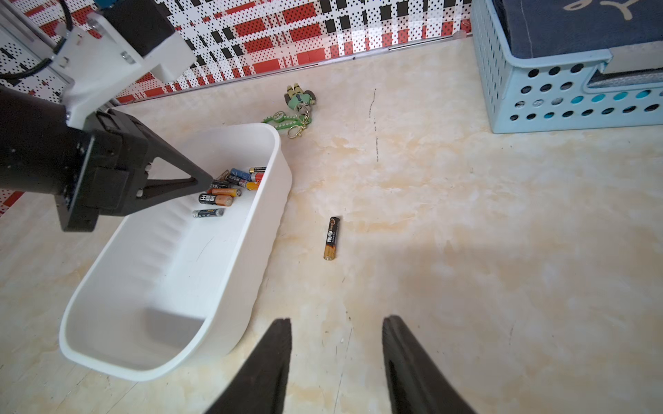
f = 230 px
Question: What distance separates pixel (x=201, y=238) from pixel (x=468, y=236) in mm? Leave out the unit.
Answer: 308

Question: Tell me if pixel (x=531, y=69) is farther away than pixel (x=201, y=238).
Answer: no

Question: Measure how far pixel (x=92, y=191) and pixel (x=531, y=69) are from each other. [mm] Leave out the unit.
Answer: 346

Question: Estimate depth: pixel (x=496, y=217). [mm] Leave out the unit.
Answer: 218

